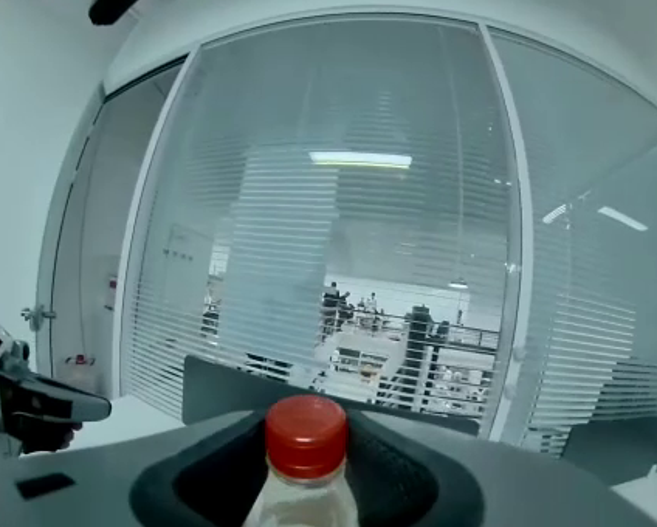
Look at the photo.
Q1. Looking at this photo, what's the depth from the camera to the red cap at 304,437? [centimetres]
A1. 8.0 centimetres.

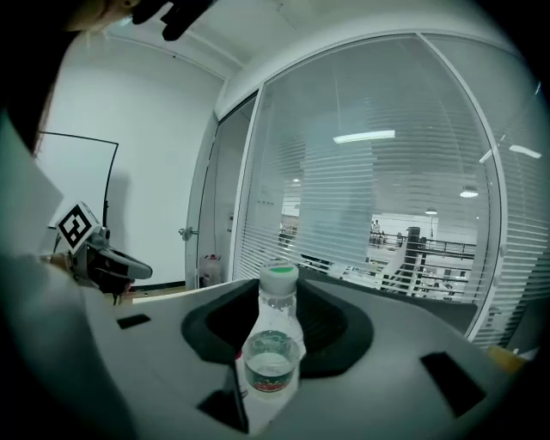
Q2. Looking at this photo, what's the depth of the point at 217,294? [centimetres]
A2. 7.3 centimetres.

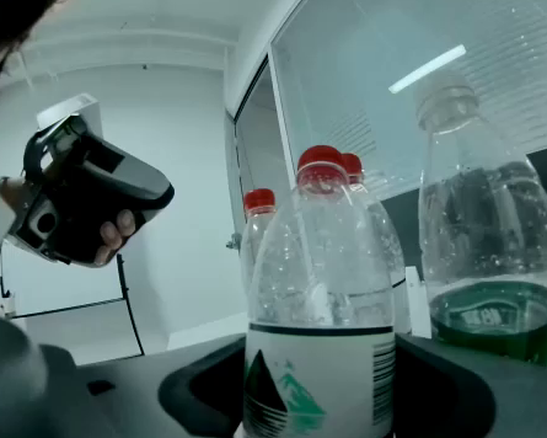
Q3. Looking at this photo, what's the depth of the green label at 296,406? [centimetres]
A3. 5.3 centimetres.

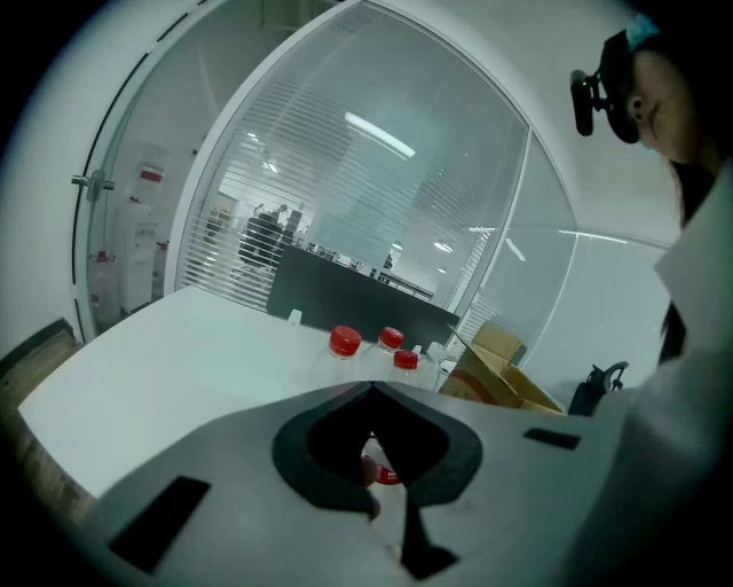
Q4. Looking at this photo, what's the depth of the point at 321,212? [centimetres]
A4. 57.0 centimetres.

